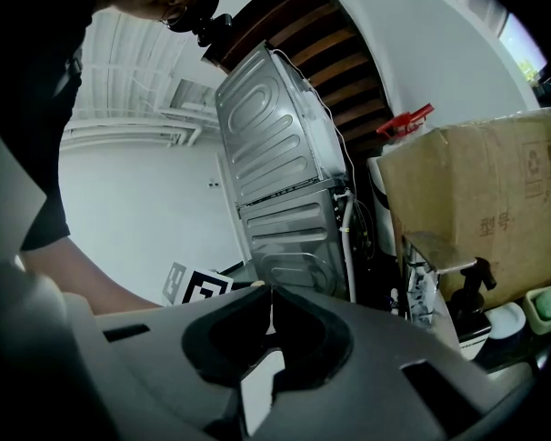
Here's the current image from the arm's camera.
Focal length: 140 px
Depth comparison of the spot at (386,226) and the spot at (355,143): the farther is the spot at (355,143).
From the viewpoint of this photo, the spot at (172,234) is 5.2ft away.
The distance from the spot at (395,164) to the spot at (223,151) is 8.9ft.
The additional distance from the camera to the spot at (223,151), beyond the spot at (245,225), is 5.2ft.
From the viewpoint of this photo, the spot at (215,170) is 7.2ft away.
